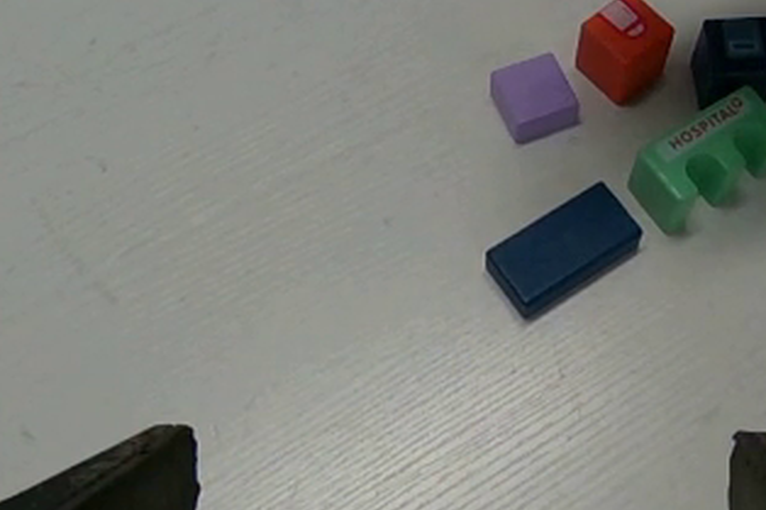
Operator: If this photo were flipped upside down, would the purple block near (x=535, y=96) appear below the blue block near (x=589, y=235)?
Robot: Yes.
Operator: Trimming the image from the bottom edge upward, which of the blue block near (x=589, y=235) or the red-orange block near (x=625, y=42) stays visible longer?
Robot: The red-orange block.
